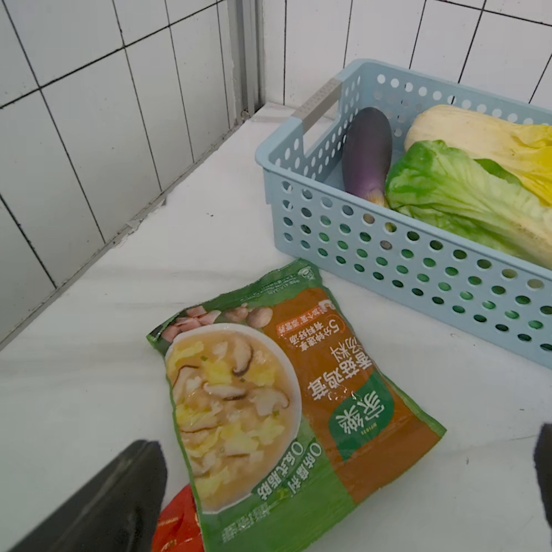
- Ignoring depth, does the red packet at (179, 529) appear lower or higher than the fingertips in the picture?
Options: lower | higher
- lower
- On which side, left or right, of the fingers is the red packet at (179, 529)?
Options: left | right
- left
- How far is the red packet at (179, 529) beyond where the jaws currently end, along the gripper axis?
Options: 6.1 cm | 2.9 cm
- 2.9 cm
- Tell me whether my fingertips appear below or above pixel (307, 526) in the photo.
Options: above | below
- above
